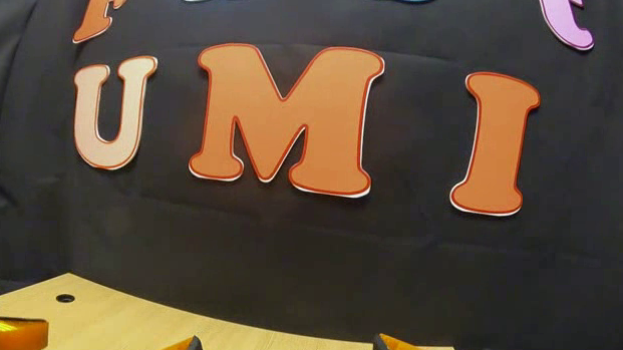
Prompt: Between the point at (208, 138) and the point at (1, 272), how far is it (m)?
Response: 0.770

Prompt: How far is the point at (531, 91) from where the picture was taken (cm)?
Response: 49.6

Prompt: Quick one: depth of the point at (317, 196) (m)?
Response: 0.574

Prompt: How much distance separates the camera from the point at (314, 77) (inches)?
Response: 21.6

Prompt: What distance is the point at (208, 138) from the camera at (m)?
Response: 0.584

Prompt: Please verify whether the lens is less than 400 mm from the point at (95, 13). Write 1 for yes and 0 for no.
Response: 0

